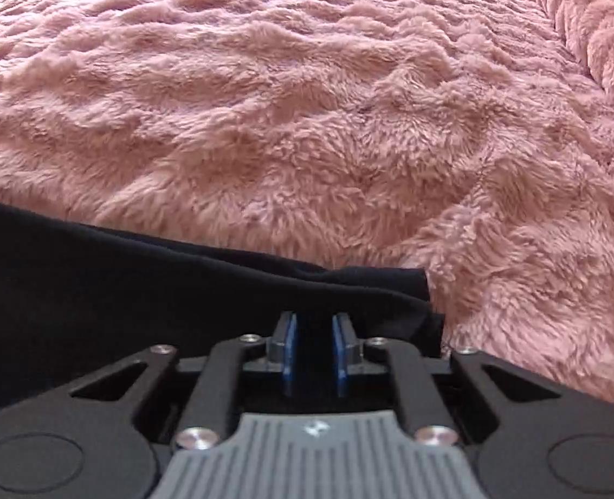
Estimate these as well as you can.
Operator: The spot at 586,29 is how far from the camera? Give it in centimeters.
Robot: 32.8 cm, roughly.
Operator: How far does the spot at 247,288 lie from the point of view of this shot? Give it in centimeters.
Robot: It's 16.5 cm away.
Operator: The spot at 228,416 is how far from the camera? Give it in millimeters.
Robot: Roughly 65 mm.
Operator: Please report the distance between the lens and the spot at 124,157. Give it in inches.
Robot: Looks like 9.2 in.
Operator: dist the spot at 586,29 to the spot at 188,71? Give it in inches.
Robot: The distance is about 16.8 in.
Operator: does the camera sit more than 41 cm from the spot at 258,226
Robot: no
